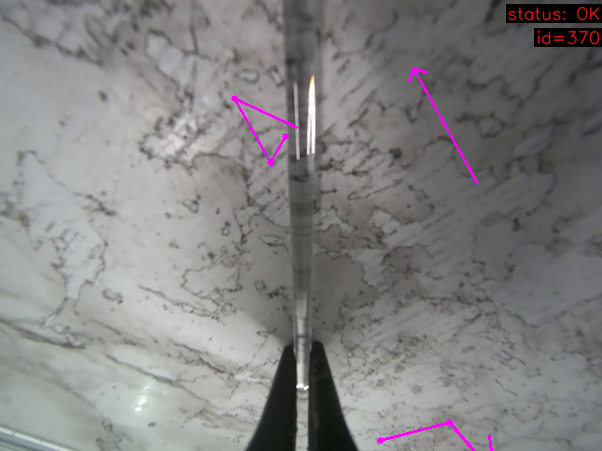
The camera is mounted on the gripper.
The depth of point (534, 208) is 73 millimetres.
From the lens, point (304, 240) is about 74 millimetres away.
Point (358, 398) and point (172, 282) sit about 98 millimetres from each other.
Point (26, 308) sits 83 millimetres from the camera.
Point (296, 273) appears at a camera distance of 81 millimetres.
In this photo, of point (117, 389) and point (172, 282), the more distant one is point (117, 389).
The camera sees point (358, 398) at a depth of 121 millimetres.
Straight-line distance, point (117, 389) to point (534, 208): 164 millimetres.
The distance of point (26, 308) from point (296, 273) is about 90 millimetres.
